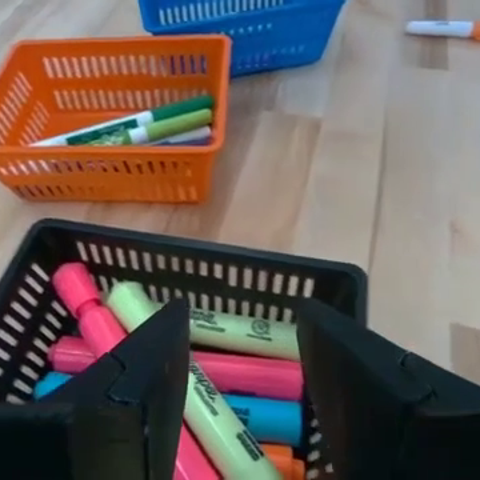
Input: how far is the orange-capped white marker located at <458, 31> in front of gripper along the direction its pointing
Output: ~30.6 cm
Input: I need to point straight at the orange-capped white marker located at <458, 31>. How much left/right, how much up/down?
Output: 20.1 cm to the right / 10.1 cm up
